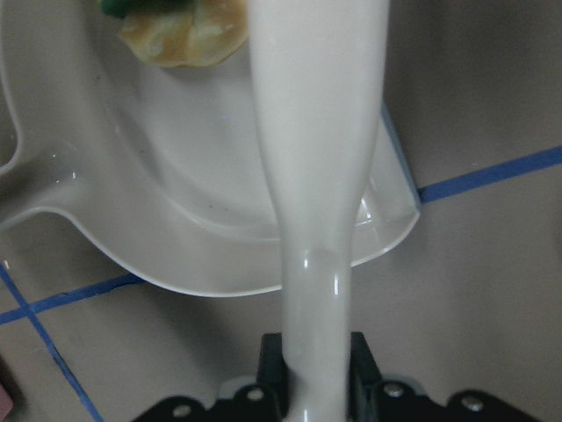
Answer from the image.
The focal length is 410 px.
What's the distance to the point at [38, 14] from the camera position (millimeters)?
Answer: ~215 mm
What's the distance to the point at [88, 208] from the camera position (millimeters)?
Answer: ~230 mm
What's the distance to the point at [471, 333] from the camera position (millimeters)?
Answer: ~271 mm
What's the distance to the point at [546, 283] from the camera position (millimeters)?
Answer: ~248 mm
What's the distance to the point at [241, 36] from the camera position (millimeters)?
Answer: ~210 mm
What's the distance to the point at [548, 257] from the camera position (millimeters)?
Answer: ~241 mm
